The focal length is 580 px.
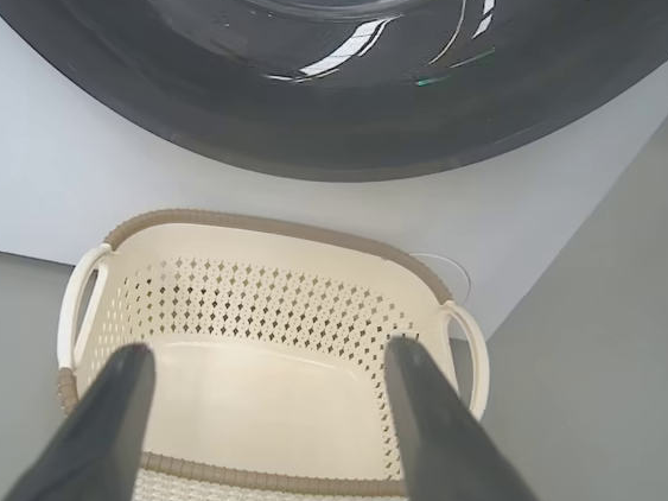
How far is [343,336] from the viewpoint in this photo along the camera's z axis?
0.524 metres

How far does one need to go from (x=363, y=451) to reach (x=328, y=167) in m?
0.243

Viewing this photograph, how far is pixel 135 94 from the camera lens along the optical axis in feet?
1.146

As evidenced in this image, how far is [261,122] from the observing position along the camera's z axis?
363mm

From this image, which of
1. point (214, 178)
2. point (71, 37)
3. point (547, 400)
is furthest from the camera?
point (547, 400)

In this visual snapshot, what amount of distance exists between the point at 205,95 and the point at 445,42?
145mm

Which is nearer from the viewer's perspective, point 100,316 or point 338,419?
point 100,316

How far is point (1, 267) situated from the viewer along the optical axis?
50.4 cm

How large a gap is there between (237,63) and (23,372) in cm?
30.0

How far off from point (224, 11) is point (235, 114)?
0.199 ft

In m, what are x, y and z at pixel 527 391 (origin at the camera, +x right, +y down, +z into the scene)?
(0.187, 0.139, 0.580)

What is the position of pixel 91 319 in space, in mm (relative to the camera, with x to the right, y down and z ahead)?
(-157, 47, 366)

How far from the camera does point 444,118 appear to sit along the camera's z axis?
0.357m

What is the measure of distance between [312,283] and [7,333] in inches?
10.19

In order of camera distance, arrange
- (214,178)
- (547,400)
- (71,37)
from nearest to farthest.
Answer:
1. (71,37)
2. (214,178)
3. (547,400)

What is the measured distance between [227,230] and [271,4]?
17.2 centimetres

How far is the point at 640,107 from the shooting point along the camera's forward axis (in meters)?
0.399

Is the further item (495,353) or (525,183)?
(495,353)

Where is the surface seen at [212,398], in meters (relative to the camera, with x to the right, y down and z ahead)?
(-0.100, 0.125, 0.477)

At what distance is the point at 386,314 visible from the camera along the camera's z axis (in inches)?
19.62

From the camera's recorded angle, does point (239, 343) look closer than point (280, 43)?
No

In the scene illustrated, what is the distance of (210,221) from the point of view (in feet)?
1.451

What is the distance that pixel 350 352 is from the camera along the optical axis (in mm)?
529
